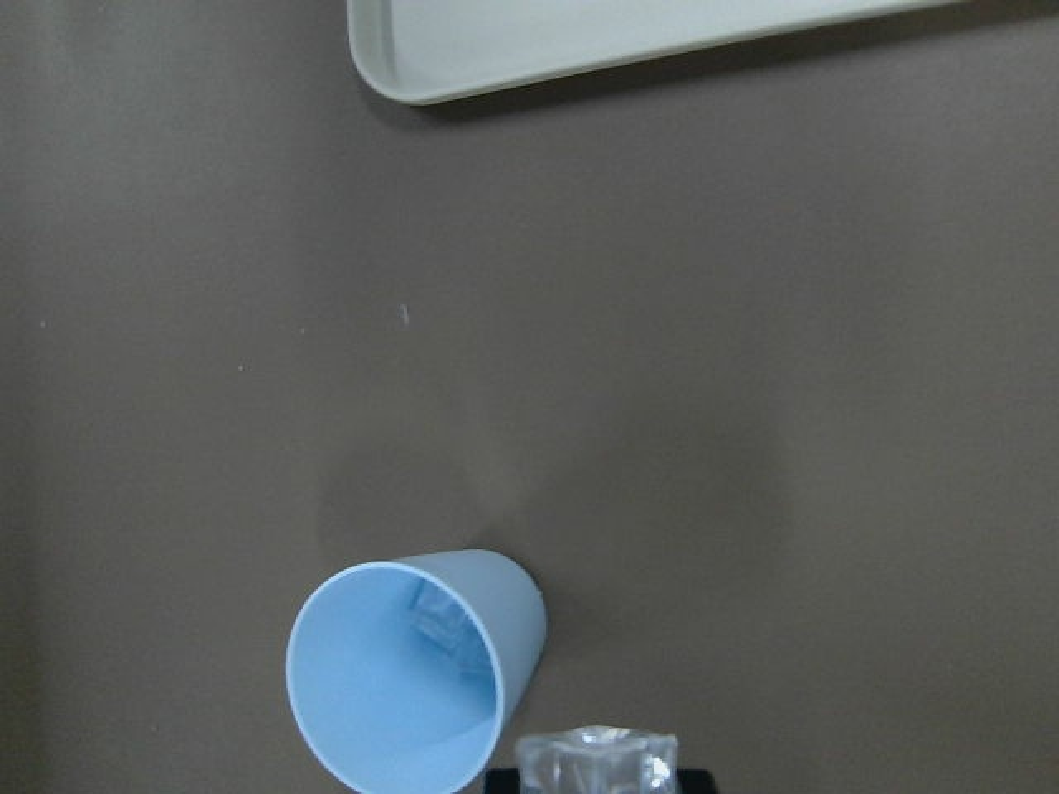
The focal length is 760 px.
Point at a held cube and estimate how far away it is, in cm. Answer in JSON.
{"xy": [596, 763], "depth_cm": 13.7}
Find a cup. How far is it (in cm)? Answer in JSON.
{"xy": [412, 670], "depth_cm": 30.1}
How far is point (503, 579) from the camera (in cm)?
28.5
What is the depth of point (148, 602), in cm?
37.2
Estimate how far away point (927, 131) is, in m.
0.273
